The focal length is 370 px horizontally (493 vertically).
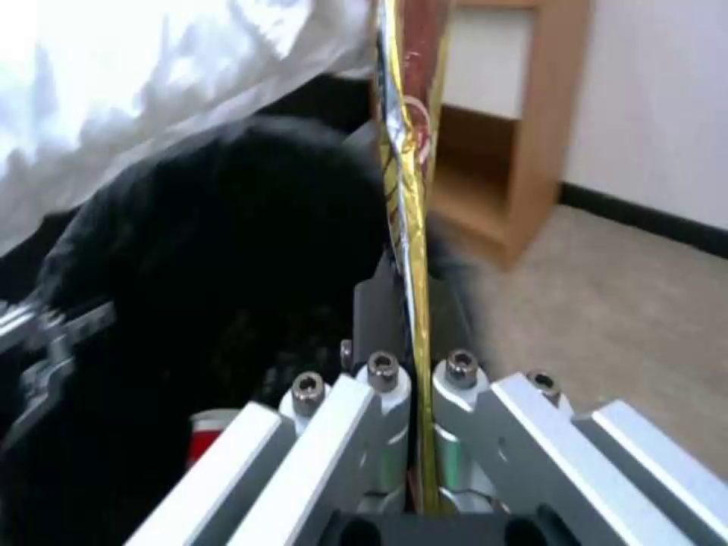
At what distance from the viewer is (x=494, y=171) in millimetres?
1042

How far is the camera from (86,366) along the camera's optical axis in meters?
0.20

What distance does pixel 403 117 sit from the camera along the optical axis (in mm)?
119

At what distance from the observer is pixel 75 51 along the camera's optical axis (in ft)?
1.69

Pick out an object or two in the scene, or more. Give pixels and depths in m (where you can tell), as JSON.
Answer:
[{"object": "white bedding", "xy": [152, 91], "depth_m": 0.589}, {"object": "gold wrapper", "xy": [406, 152]}]

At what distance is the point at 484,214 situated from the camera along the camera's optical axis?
913 mm

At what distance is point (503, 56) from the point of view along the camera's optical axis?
27.27 inches

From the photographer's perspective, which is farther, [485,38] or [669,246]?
[669,246]

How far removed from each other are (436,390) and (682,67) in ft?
3.32

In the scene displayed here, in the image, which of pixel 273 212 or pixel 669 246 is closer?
pixel 273 212

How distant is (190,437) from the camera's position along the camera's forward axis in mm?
280

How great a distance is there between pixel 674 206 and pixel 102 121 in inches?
46.27

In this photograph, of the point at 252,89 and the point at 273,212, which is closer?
the point at 273,212

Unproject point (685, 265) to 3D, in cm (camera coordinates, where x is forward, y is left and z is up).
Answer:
(83.1, -72.9, 1.5)

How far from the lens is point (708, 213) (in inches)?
32.65

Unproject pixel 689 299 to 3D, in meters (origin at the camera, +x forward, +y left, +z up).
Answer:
(0.765, -0.680, -0.039)

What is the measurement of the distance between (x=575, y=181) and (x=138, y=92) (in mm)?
1027

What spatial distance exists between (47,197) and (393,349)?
64.5cm
